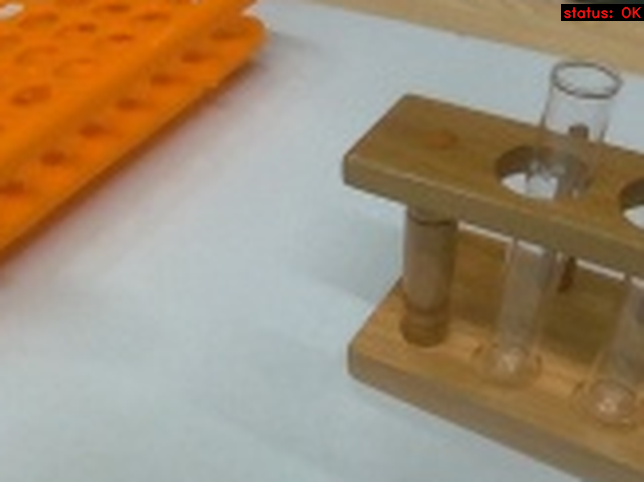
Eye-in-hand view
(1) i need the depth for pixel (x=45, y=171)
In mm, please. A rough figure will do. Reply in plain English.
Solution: Pixel (x=45, y=171) lies at roughly 329 millimeters from the camera.
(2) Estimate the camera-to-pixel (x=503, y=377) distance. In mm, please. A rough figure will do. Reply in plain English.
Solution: The camera is separated from pixel (x=503, y=377) by 245 millimeters.
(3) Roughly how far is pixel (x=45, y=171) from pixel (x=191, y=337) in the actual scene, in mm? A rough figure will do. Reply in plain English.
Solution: The direct distance between pixel (x=45, y=171) and pixel (x=191, y=337) works out to 97 millimeters.
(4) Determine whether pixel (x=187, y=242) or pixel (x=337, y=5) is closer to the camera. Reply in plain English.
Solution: Out of pixel (x=187, y=242) and pixel (x=337, y=5), closest to the camera is pixel (x=187, y=242).
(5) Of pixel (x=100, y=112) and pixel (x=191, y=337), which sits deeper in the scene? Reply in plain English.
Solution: Of pixel (x=100, y=112) and pixel (x=191, y=337), the one farther from the camera is pixel (x=100, y=112).
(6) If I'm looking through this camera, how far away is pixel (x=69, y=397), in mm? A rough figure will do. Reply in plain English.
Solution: The camera sees pixel (x=69, y=397) at a depth of 269 millimeters.
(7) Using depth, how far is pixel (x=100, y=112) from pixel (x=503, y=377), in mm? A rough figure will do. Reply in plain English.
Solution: The direct distance between pixel (x=100, y=112) and pixel (x=503, y=377) works out to 203 millimeters.
